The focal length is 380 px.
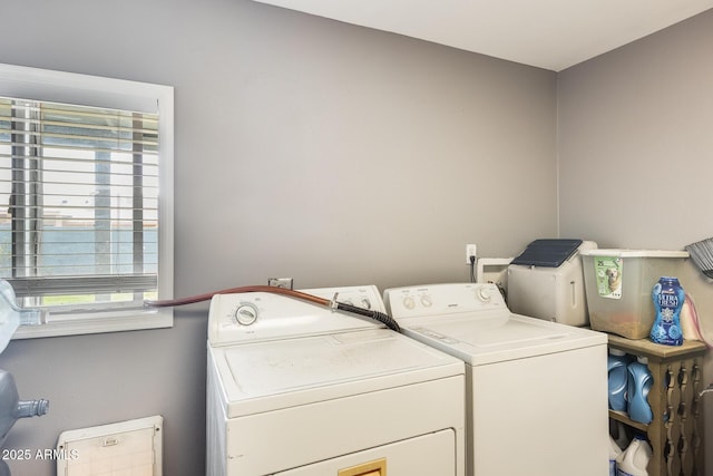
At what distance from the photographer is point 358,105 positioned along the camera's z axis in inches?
75.8

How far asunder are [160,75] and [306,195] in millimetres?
783

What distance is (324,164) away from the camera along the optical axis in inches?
72.9

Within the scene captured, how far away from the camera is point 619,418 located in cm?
174

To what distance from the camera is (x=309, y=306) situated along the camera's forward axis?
161cm

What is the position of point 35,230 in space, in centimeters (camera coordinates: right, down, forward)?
(-119, -3, 140)

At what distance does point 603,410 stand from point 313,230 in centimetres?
143

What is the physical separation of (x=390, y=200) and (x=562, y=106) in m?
1.42

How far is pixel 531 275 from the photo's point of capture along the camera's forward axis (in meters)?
2.05

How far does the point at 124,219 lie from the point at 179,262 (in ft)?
0.89

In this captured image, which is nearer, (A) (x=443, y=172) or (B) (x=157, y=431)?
(B) (x=157, y=431)

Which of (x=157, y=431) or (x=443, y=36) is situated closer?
(x=157, y=431)

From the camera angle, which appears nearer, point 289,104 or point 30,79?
point 30,79

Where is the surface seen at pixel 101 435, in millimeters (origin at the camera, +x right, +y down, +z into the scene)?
(-952, 738, 1406)

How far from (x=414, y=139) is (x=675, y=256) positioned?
1385 mm

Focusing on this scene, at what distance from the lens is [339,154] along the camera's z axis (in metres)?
1.89

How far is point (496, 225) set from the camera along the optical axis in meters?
2.29

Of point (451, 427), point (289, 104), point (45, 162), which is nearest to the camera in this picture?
point (451, 427)

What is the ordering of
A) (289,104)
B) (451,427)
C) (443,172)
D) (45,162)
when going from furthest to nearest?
(443,172) → (289,104) → (45,162) → (451,427)

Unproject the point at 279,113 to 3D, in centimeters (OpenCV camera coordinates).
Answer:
(-36, -58, 176)

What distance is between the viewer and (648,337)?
1763 mm

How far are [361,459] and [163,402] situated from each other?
3.14ft

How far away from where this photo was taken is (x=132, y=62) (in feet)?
4.98
